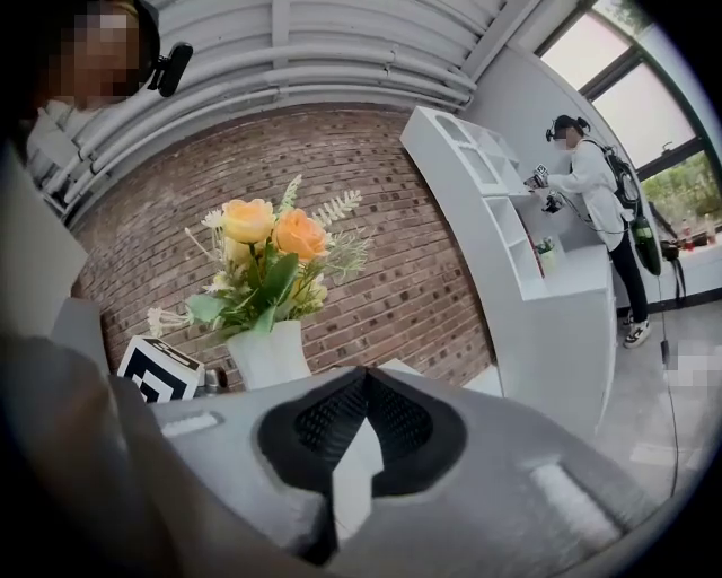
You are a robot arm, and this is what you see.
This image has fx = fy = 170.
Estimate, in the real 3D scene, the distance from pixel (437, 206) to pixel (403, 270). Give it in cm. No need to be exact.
52 centimetres

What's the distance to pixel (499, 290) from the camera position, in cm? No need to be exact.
73 centimetres

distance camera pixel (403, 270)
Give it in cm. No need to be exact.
83 centimetres

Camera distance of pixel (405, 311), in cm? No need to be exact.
80 centimetres

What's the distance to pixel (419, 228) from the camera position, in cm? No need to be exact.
90 centimetres

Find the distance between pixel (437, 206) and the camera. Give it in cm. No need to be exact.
96 centimetres

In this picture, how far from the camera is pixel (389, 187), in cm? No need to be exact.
90 centimetres

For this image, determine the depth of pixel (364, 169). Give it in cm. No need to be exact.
88 centimetres

